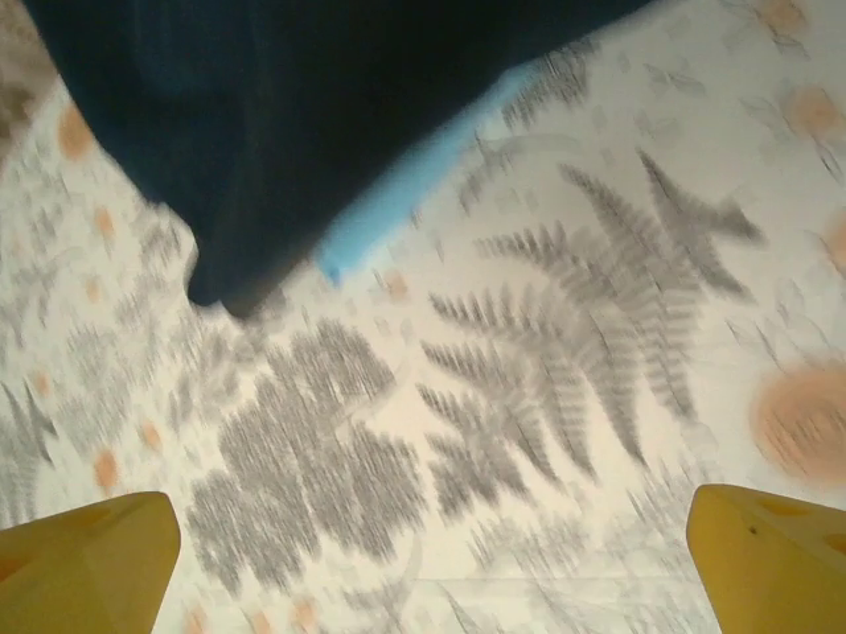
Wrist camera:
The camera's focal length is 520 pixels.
Q: Sighting down the gripper, is the light blue t-shirt near column 411, row 185 within 1.6 centimeters of that line? (Y/N)
A: N
Q: find the forward offset of the light blue t-shirt near column 411, row 185 from the fingertips along the tool axis
A: 13.6 centimeters
